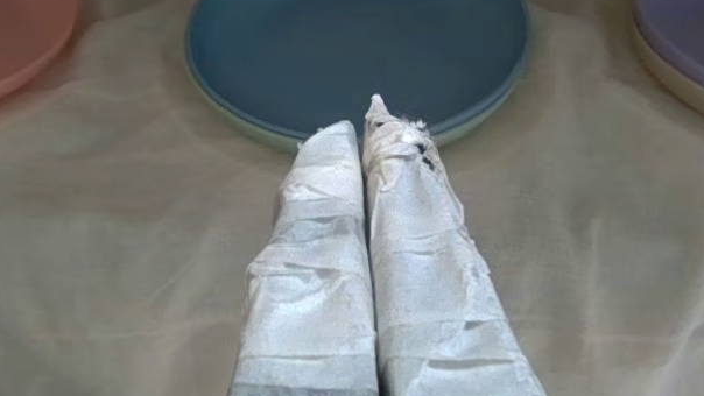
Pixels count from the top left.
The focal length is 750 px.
Can you tell how far point (127, 244) is from the camera? 34.8 cm
Between point (191, 261) and point (94, 120), how far is it? 9.4 cm
What's the 3D distance point (539, 43) to point (124, 133)? 23.1 cm
What's the range from the camera to point (124, 133)? 37.4 cm
the camera and point (539, 43) more than 61 cm apart? (Y/N) N
Guess how far point (94, 120) is from the lens. 37.7 cm
please estimate depth for point (181, 374) 38.4 cm
What distance separates point (127, 244) from point (181, 374)? 8.0 cm
